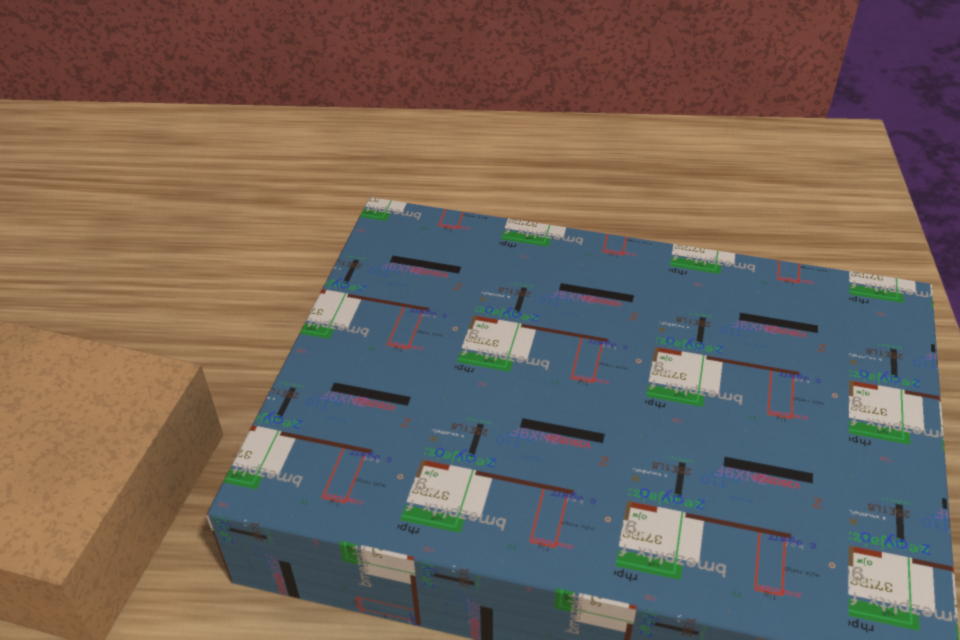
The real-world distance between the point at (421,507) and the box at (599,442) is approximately 5.8 centimetres.
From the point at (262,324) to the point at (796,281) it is 20.3 centimetres.
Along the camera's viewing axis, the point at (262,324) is 40.2 centimetres out.
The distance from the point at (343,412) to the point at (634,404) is 9.2 centimetres.
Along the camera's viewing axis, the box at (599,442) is 30.9 centimetres out.
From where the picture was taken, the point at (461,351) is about 33.6 centimetres away.
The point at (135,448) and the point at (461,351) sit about 10.7 centimetres from each other.
